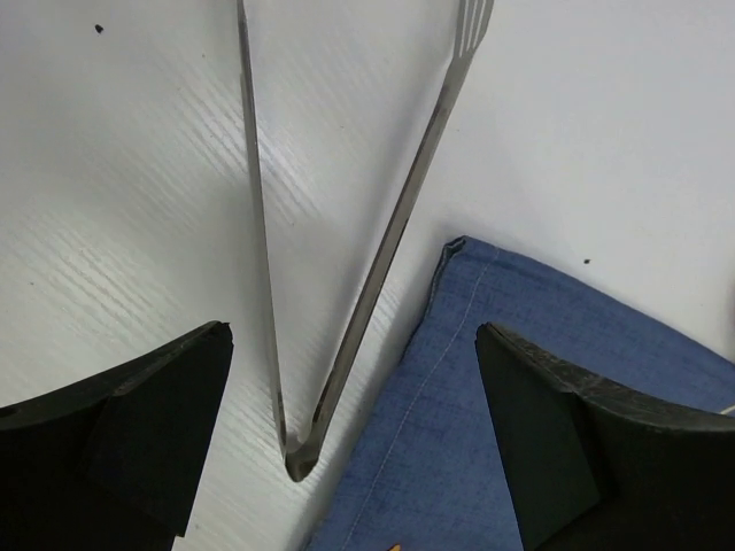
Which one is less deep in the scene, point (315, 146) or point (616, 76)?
point (315, 146)
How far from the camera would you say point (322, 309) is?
around 22.9 cm
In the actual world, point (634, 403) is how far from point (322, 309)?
around 16.5 cm
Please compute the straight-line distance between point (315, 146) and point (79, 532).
around 17.6 cm
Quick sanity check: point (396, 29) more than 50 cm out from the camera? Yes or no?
no
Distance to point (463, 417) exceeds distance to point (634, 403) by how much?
around 17.5 cm
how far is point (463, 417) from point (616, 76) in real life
around 21.2 cm
